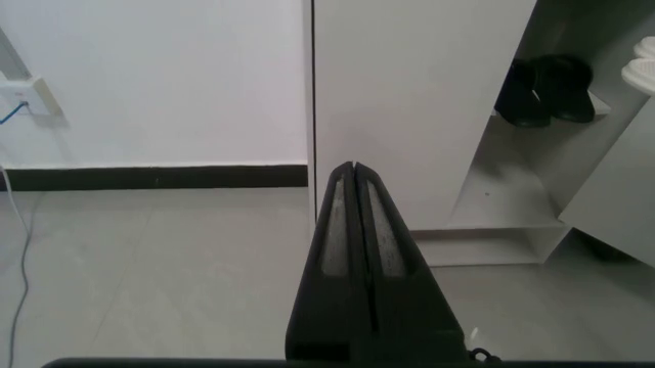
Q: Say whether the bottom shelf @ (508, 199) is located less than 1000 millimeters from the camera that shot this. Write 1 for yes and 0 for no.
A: 1
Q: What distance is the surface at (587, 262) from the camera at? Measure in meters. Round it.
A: It's roughly 0.84 meters from the lens.
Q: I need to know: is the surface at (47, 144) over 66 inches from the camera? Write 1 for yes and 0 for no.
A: 0
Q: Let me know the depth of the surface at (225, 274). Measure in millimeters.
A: Estimated at 804 millimeters.
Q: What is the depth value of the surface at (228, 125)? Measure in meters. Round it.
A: The depth is 0.86 meters.
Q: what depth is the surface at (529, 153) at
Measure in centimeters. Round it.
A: I'd estimate 84 centimeters.
